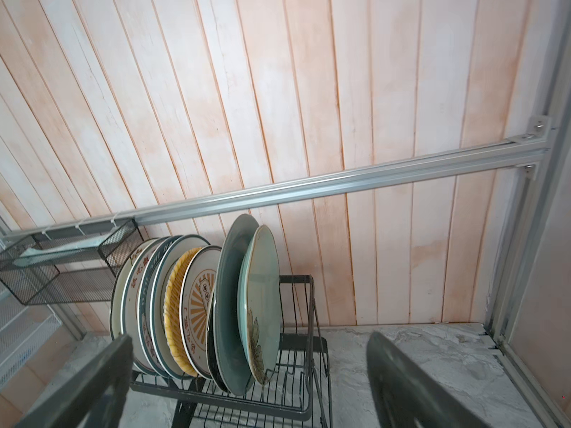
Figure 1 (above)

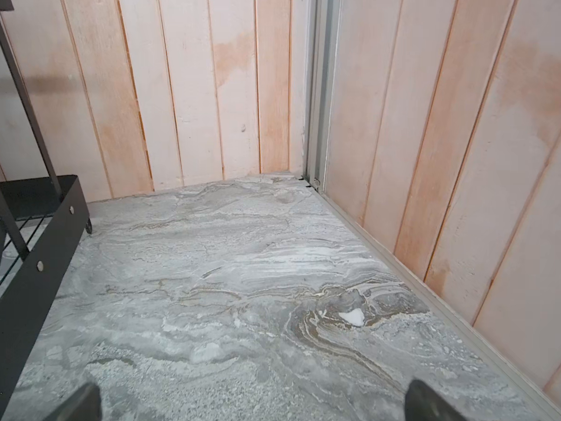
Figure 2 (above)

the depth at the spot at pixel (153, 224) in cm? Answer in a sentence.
From the lens, the spot at pixel (153, 224) is about 39.8 centimeters away.
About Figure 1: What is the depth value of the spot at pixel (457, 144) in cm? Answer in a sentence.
Looking through the camera, the spot at pixel (457, 144) is about 45.6 centimeters away.
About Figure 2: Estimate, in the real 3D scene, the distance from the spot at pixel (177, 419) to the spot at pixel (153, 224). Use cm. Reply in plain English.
Straight-line distance, the spot at pixel (177, 419) to the spot at pixel (153, 224): 25.0 centimeters.
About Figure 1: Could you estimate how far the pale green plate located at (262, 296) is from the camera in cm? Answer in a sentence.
The pale green plate located at (262, 296) lies at roughly 34.6 centimeters from the camera.
